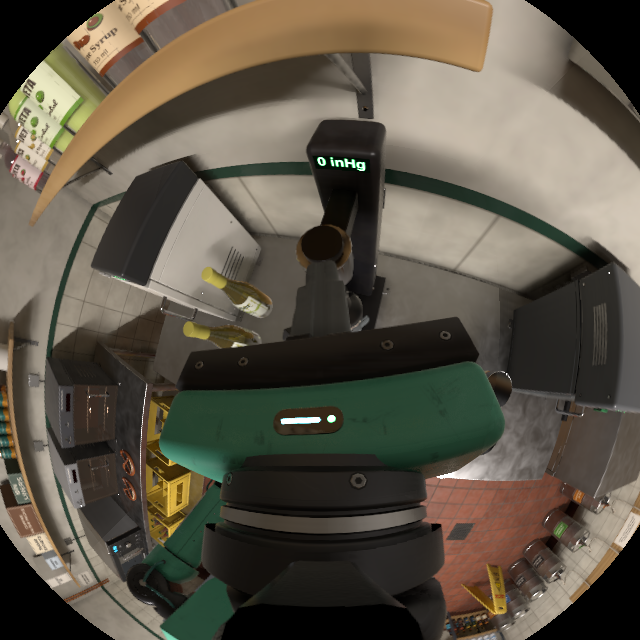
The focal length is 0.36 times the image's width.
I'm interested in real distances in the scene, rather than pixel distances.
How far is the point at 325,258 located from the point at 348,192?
0.101 metres

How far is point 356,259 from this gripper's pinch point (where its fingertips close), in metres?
0.284

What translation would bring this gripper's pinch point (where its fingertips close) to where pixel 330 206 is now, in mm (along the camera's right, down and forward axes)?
(9, -94, 73)

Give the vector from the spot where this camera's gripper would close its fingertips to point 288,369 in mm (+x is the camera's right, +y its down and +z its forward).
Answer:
(-13, 49, -89)

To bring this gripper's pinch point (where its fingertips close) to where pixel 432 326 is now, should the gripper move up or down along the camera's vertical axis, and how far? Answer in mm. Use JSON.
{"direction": "down", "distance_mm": 35}

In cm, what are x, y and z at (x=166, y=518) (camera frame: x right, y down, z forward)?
(-126.8, 163.9, 106.6)

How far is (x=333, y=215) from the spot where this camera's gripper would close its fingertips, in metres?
0.107

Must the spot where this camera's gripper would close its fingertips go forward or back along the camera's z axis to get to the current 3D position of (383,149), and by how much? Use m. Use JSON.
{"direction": "forward", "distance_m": 0.029}

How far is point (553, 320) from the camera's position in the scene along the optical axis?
0.349m

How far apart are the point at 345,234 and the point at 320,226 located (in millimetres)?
26

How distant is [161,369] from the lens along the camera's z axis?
74.9 cm

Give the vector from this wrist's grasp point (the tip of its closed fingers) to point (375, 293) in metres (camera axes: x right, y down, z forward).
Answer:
(0.156, -0.043, 0.475)

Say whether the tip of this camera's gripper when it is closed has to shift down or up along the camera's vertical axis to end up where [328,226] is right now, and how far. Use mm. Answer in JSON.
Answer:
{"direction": "up", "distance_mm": 56}

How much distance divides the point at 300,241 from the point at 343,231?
0.145ft

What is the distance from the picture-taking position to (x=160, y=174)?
1.113 ft

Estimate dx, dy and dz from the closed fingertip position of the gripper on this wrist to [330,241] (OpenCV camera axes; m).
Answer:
(0.007, -0.040, 0.042)

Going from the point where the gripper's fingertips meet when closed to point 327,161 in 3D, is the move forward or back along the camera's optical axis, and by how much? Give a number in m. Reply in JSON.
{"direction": "forward", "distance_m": 0.038}

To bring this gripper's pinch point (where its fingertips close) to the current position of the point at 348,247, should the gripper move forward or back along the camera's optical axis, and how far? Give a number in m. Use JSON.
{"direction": "forward", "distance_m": 0.048}

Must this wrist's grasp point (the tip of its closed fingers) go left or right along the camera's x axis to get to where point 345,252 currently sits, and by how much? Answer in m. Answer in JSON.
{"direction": "right", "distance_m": 0.022}

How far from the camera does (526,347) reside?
1.476ft
